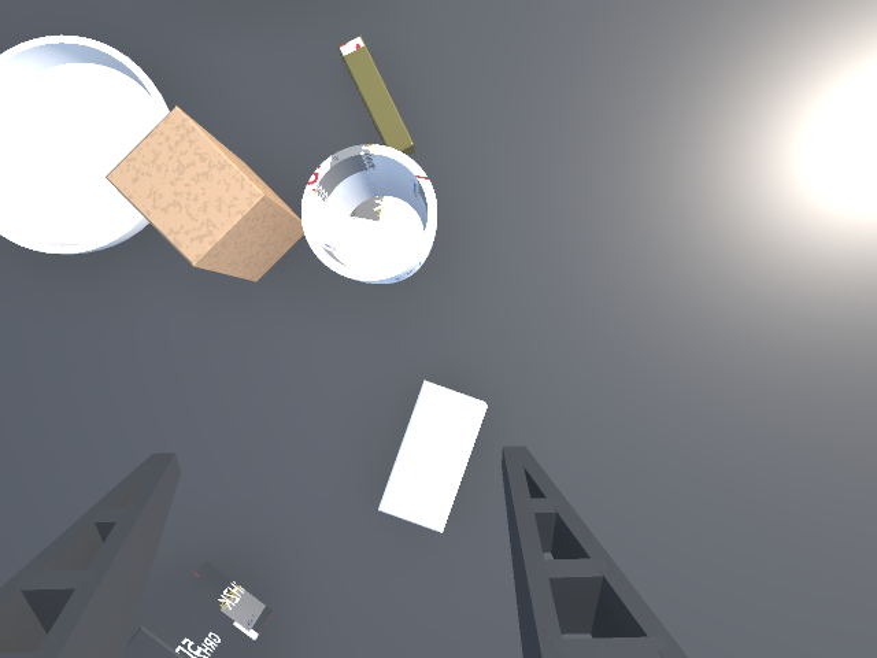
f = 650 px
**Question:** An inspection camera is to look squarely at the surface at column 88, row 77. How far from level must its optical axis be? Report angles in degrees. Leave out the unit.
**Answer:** 90

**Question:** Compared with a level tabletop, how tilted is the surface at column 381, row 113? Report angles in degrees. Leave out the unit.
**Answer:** 1

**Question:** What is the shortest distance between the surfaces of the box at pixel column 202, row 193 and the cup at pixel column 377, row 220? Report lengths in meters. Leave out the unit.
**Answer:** 0.011

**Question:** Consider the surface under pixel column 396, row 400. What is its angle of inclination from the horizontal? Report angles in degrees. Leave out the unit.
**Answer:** 0

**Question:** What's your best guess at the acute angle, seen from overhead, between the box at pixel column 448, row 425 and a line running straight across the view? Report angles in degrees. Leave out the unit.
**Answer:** 70

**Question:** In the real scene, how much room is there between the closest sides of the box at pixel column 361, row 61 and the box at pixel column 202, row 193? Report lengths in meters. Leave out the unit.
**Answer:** 0.051

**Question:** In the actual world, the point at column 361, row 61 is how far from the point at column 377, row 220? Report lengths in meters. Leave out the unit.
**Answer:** 0.072

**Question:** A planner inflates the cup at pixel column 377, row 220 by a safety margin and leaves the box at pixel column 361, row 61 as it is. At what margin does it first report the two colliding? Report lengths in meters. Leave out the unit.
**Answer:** 0.013

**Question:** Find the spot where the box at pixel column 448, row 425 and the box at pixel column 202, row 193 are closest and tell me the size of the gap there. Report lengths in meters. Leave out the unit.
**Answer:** 0.090

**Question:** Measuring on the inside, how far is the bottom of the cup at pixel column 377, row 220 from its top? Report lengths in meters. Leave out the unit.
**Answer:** 0.063

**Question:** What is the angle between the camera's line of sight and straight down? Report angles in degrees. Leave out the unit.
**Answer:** 0

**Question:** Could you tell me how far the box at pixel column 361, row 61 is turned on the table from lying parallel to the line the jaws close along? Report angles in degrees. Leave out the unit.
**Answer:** 65

